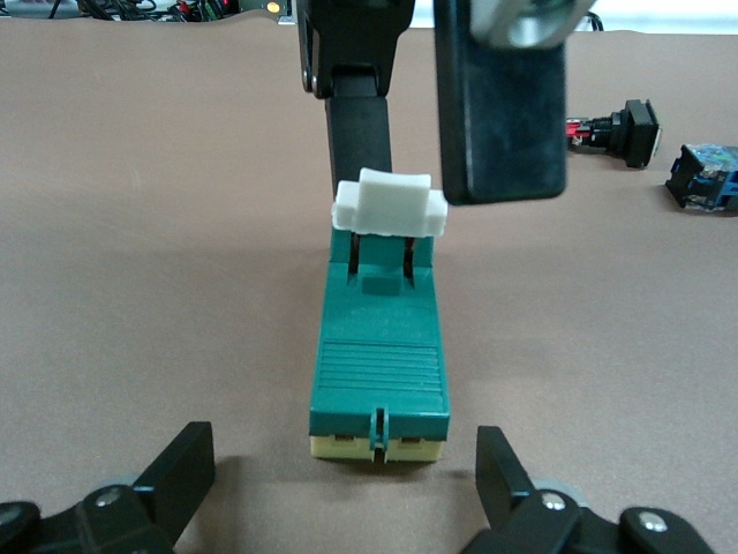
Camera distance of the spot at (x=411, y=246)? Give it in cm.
18.2 cm.
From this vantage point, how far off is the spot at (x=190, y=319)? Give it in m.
0.202 m.
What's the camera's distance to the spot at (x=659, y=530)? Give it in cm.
9.2 cm.
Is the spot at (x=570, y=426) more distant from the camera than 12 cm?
Yep.
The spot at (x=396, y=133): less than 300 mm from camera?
Nope.
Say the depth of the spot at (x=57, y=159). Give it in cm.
30.9 cm.
